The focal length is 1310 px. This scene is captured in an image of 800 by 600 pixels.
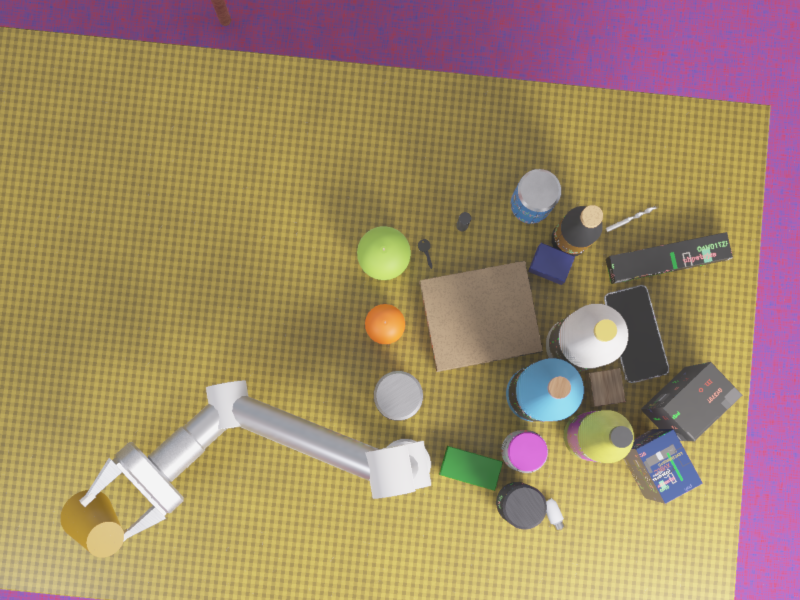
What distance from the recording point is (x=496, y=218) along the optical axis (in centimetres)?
210.5

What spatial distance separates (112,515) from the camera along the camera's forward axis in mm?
1870

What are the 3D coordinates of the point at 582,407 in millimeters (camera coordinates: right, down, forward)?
(290, 171, 2077)

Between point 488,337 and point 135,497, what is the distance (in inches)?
23.99

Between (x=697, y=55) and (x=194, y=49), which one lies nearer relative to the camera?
(x=194, y=49)

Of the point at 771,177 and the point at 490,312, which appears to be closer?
the point at 490,312

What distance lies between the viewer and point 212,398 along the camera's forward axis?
192.4 cm

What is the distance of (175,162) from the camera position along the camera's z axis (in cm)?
210.7

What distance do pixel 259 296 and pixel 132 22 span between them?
1.193m

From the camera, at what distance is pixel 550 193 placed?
1986 millimetres

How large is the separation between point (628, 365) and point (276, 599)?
0.666m

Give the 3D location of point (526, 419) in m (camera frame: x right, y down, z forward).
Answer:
(0.197, 0.186, 2.033)

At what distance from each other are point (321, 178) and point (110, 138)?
34.7 centimetres

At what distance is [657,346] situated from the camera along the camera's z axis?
2079 millimetres

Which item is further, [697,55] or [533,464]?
[697,55]

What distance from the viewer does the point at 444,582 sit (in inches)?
80.58

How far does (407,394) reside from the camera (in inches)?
77.37
